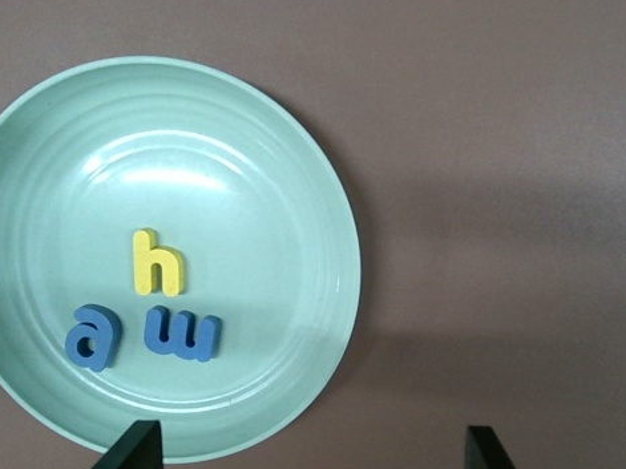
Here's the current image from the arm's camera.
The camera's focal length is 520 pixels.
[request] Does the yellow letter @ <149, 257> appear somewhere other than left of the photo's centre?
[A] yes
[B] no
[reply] B
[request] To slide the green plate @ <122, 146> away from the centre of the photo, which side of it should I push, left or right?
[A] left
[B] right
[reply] B
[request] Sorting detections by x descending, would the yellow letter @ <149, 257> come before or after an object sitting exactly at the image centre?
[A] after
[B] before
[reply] A
